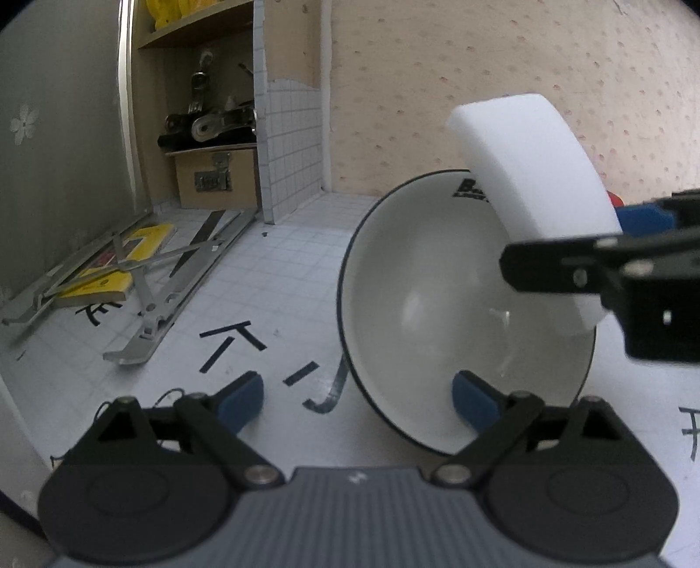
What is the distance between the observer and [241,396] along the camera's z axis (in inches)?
4.51

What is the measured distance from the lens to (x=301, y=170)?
37.3 centimetres

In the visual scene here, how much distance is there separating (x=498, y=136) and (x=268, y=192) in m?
0.271

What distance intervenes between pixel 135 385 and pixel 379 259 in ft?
0.513

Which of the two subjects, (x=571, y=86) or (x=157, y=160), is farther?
(x=157, y=160)

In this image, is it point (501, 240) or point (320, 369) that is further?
point (320, 369)

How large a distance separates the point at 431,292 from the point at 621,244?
0.078m

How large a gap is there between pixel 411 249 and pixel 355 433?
86 mm

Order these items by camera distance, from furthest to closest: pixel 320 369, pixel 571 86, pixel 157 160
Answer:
1. pixel 157 160
2. pixel 571 86
3. pixel 320 369

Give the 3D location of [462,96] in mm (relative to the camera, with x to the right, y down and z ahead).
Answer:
(125, -249, 321)

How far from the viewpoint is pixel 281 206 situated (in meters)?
0.349

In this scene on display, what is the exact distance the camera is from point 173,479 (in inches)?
2.06

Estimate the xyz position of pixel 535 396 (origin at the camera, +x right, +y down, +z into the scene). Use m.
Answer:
(0.055, 0.029, 0.087)

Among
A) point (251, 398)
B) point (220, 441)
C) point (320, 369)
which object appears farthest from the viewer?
point (320, 369)

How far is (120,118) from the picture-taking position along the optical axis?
0.293 metres

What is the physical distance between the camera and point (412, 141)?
1.232 ft

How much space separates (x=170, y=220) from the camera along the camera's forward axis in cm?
36.3

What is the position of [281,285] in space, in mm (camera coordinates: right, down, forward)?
(-58, -14, 244)

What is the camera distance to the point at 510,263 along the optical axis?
0.351 ft

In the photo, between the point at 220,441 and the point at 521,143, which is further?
the point at 521,143

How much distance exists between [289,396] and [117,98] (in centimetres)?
43.5

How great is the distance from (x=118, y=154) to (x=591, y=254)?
19.27 inches

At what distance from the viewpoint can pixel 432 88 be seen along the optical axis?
1.068 ft
